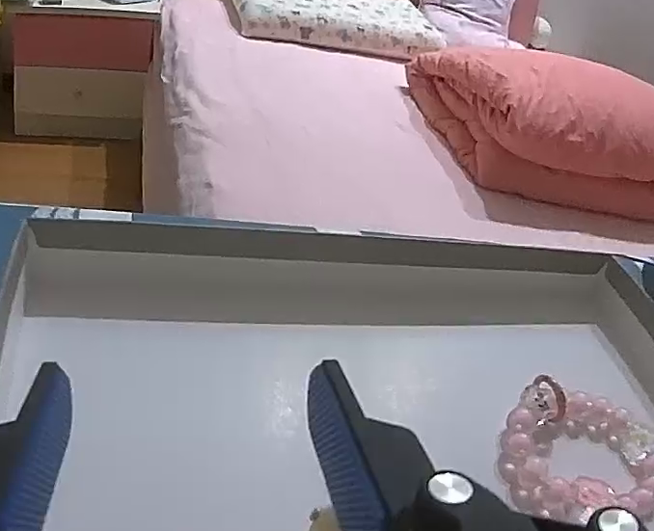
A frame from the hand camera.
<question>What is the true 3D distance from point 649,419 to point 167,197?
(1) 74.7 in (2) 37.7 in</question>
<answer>2</answer>
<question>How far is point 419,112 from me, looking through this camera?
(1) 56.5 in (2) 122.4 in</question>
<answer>1</answer>
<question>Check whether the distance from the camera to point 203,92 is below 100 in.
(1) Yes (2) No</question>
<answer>1</answer>
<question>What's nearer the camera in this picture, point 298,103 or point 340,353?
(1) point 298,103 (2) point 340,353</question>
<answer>2</answer>
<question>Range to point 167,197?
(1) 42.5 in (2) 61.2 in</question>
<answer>1</answer>
